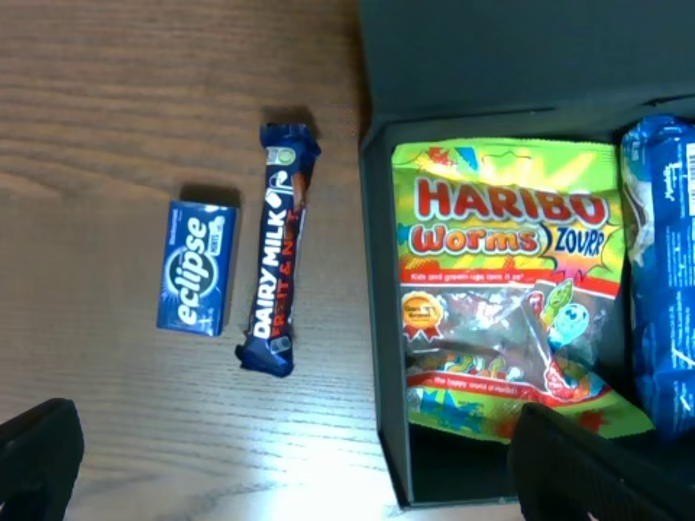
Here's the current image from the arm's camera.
Which of the long blue biscuit bar near 679,229 or the dark blue chocolate bar near 293,151 does not have the other one to its left, from the camera's view? Answer in JSON.
Answer: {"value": "the dark blue chocolate bar"}
If the long blue biscuit bar near 679,229 drifted to the left in the image and the dark blue chocolate bar near 293,151 didn't move, would the two get closer horizontally? Answer in JSON.
Answer: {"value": "yes"}
Suppose the left side of the image were blacked out. Would the small blue mint box near 203,223 be hidden? Answer in JSON.
Answer: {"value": "yes"}
